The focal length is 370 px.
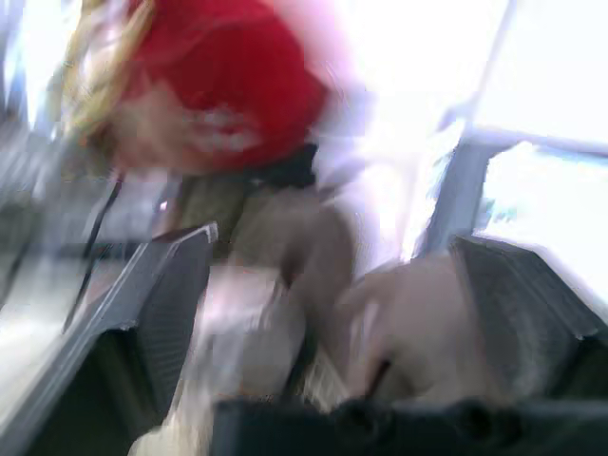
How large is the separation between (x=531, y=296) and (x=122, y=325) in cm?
7.3

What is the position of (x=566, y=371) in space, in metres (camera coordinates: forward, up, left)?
(0.065, -0.025, -0.046)

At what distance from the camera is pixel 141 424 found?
0.231 feet

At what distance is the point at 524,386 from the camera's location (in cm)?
7.2

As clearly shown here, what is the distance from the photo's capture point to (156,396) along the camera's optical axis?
7.0cm

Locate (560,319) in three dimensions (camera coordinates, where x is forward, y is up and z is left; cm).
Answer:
(6.3, -1.6, -4.4)

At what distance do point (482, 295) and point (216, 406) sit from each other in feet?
0.214

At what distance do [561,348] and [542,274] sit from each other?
15 millimetres

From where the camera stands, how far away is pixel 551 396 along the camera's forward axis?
65 millimetres

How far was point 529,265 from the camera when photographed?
0.247 ft

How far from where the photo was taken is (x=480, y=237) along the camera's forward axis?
0.096 meters

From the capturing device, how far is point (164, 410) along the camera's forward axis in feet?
0.244

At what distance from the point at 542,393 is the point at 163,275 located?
74mm

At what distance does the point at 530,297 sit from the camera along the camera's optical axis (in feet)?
0.231

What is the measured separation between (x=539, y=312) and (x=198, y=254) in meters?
0.075

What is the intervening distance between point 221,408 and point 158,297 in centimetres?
2.8

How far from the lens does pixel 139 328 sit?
2.41 inches

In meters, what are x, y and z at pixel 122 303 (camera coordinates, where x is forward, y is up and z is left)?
(0.064, -0.013, 0.032)
